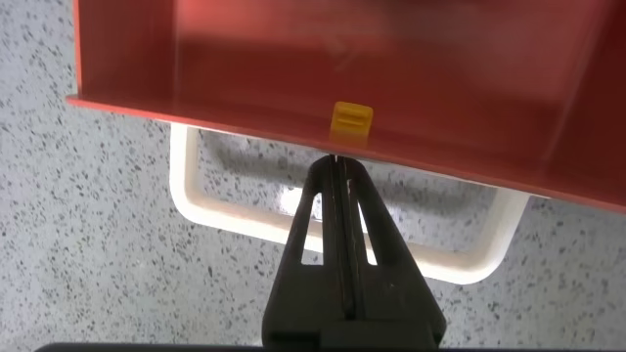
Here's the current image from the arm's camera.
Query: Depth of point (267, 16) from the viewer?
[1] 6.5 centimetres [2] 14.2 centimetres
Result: [2] 14.2 centimetres
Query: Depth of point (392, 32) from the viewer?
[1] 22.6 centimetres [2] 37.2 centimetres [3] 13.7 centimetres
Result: [3] 13.7 centimetres
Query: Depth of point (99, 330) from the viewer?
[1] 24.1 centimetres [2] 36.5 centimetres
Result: [1] 24.1 centimetres
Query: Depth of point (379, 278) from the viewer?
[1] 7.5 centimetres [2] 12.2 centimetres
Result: [1] 7.5 centimetres
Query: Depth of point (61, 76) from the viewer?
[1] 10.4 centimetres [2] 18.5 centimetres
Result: [2] 18.5 centimetres
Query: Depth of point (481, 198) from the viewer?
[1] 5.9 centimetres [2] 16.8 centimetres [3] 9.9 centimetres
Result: [2] 16.8 centimetres
